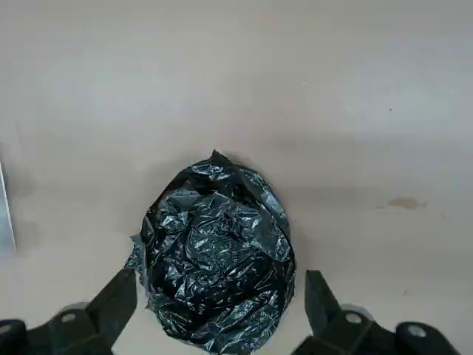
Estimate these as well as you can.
<question>how far is the black bag near [212, 255] off the gripper centerline, left or right?
a: left by 5cm
b: right by 5cm</question>
<answer>a</answer>
<question>How far forward until the jaws are level with the black bag near [212, 255]?
a: 22cm
b: 41cm
c: 11cm
d: 79cm</question>
<answer>b</answer>
